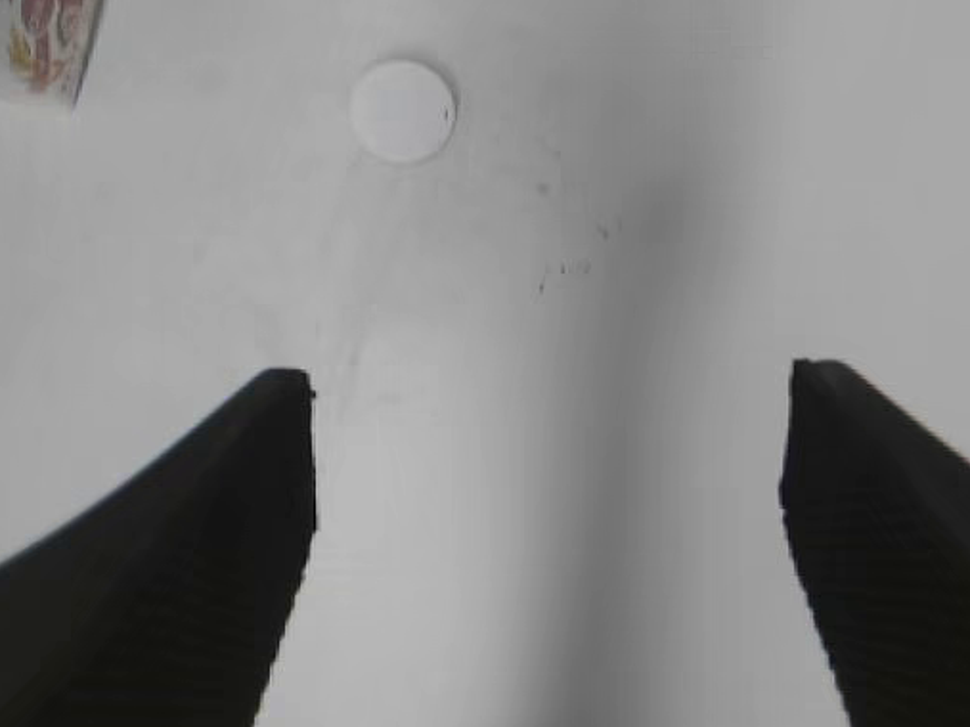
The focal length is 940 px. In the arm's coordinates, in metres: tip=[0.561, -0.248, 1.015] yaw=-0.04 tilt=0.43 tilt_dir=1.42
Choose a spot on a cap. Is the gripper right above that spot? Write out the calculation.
Cap: pixel (404, 111)
Spot straight below the gripper: (511, 309)
Error right in the picture ≈ -0.040 m
Error up in the picture ≈ 0.075 m
Picture right, in the arm's axes = (cos(yaw), sin(yaw)) = (cos(-0.04), sin(-0.04)) = (0.999, -0.040)
Picture up, in the arm's axes = (-sin(yaw), cos(yaw)) = (0.040, 0.999)
Move = error right × picture right + error up × picture up = -0.040 × (0.999, -0.040) + 0.075 × (0.040, 0.999) = (-0.037, 0.077) m
New position = tip + move = (0.561, -0.248) + (-0.037, 0.077) = (0.524, -0.171) m
Length of the move = √((-0.037)² + 0.077²) = 0.085 m
Lined up (within 0.02 m)? 0.085 ≥ 0.02, so no
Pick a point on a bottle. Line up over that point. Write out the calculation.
Bottle: pixel (16, 6)
Spot straight below the gripper: (511, 309)
Error right in the picture ≈ -0.147 m
Error up in the picture ≈ 0.096 m
Picture right, in the arm's axes = (cos(yaw), sin(yaw)) = (cos(-0.04), sin(-0.04)) = (0.999, -0.040)
Picture up, in the arm's axes = (-sin(yaw), cos(yaw)) = (0.040, 0.999)
Move = error right × picture right + error up × picture up = -0.147 × (0.999, -0.040) + 0.096 × (0.040, 0.999) = (-0.143, 0.102) m
New position = tip + move = (0.561, -0.248) + (-0.143, 0.102) = (0.418, -0.146) m
Length of the move = √((-0.143)² + 0.102²) = 0.176 m
Lined up before the move (within 0.02 m)? 0.176 ≥ 0.02, so no
